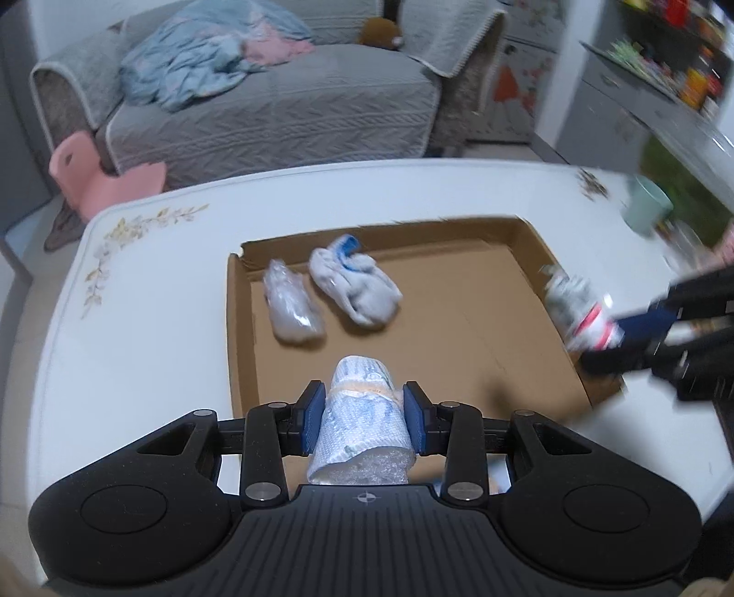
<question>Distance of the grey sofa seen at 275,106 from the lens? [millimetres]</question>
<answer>approximately 866 millimetres</answer>
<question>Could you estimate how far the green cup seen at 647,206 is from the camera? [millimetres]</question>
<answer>approximately 400 millimetres</answer>
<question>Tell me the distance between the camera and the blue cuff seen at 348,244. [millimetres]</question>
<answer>approximately 310 millimetres</answer>
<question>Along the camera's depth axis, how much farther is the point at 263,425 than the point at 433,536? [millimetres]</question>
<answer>approximately 42 millimetres</answer>
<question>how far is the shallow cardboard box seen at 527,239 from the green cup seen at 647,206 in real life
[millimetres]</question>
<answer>approximately 302 millimetres</answer>
